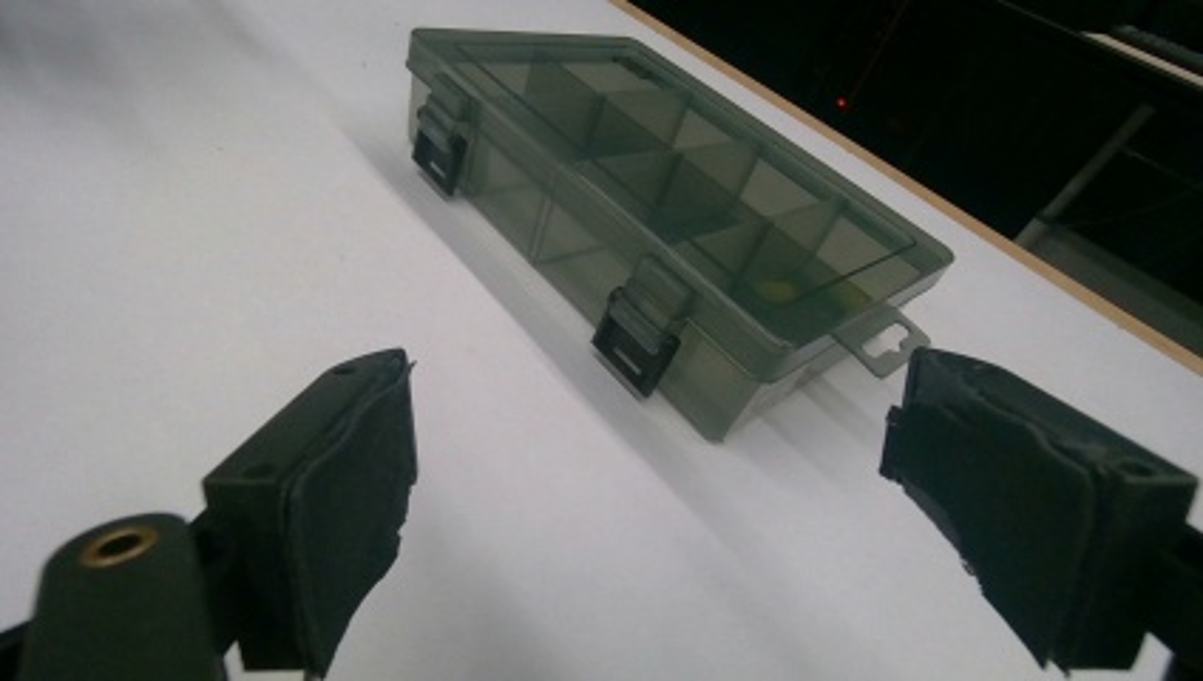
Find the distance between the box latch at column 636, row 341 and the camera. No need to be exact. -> About 19 cm.
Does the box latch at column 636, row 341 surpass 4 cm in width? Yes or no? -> No.
